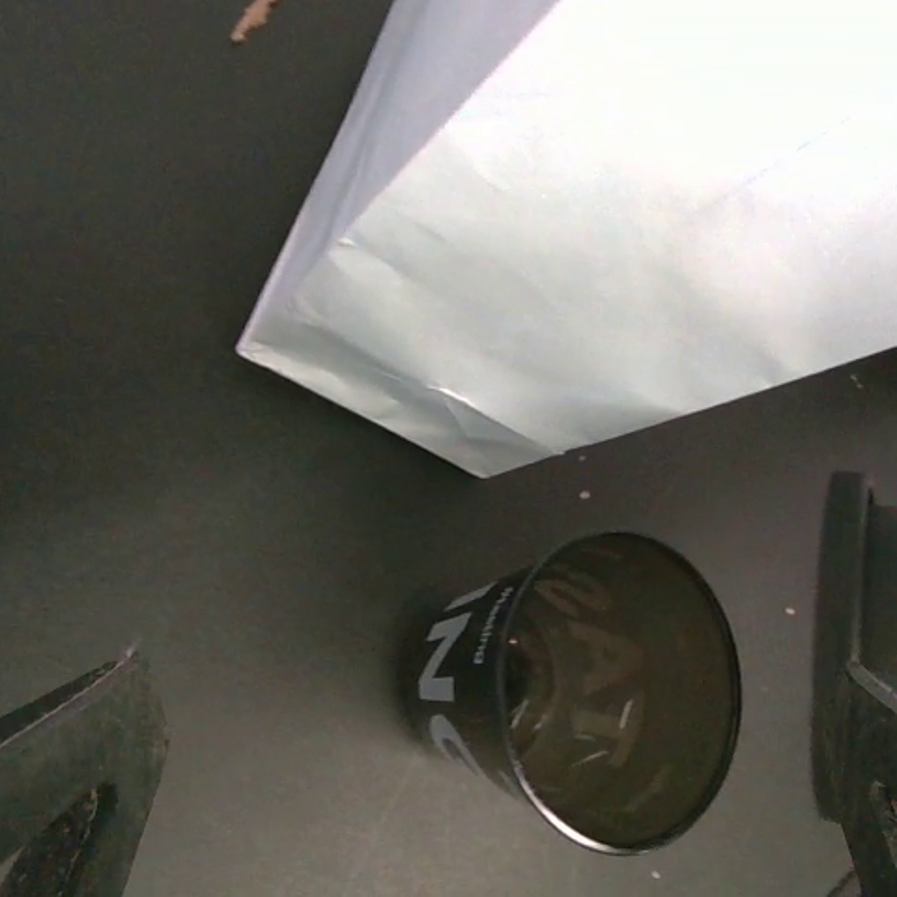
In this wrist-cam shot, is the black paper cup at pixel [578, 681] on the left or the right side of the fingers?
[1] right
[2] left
1
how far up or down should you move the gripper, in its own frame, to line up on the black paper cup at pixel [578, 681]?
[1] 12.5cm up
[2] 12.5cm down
2
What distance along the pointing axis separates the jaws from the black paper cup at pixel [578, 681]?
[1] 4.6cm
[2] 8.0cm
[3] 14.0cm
3
